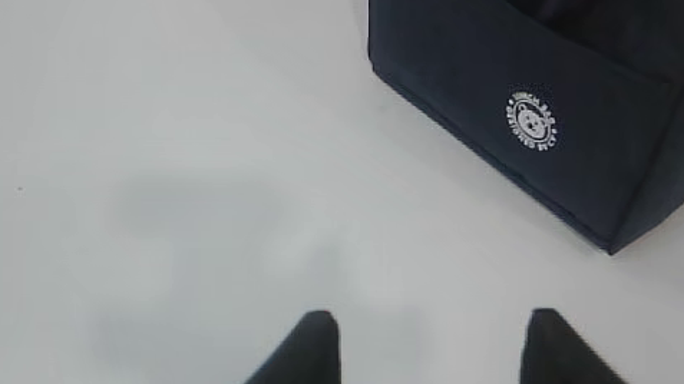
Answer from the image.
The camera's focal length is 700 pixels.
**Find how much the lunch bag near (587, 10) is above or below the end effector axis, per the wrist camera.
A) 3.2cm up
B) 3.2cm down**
A)

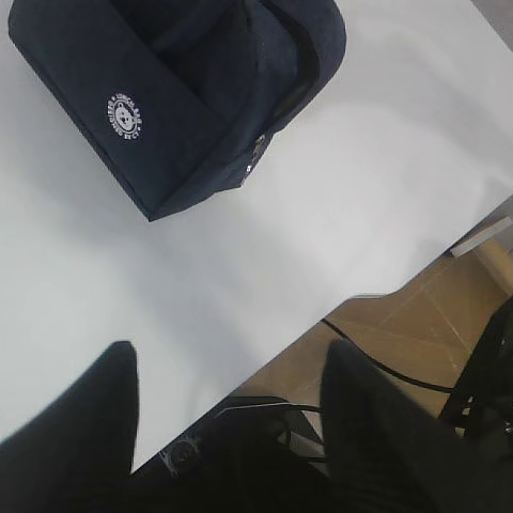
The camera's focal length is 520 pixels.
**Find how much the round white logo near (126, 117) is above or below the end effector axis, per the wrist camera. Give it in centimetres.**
1.5cm up

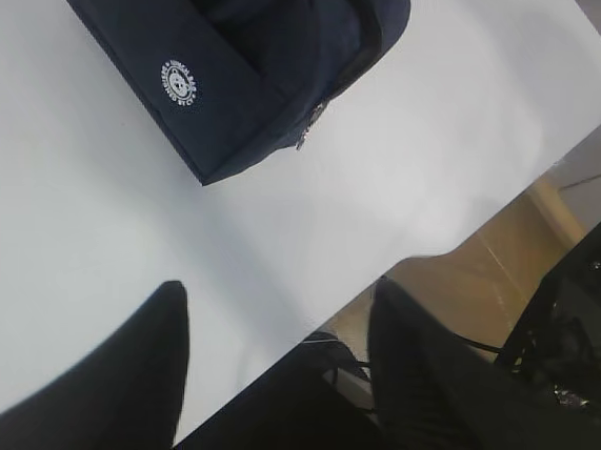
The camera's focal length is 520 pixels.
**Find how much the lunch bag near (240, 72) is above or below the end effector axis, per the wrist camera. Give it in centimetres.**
1.6cm up

